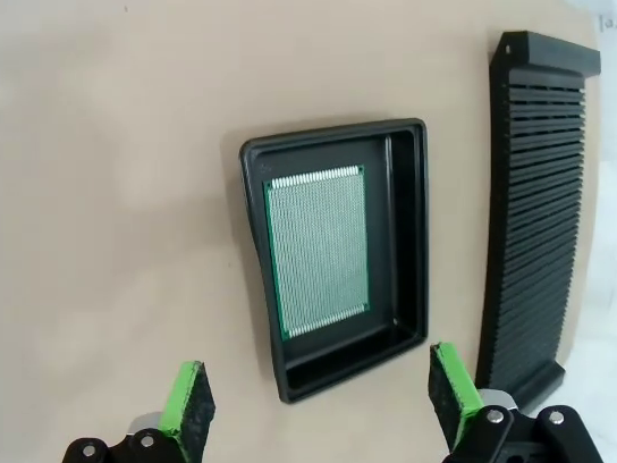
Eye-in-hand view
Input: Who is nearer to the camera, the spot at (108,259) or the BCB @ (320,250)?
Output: spot at (108,259)
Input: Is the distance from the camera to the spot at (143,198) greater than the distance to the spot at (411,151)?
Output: no
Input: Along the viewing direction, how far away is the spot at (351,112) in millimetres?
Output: 280
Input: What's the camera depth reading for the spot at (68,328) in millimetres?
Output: 220
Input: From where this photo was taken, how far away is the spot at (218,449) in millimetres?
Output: 294
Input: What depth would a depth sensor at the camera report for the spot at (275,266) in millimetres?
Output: 277
